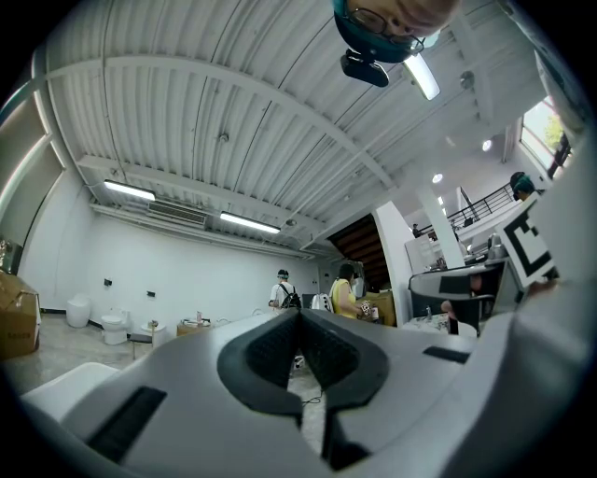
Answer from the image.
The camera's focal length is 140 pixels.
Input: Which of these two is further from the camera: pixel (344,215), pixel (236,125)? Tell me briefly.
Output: Pixel (344,215), it's more distant.
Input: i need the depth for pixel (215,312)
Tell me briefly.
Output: I'd say 2.87 metres.
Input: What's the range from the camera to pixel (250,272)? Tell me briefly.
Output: About 3.71 metres.
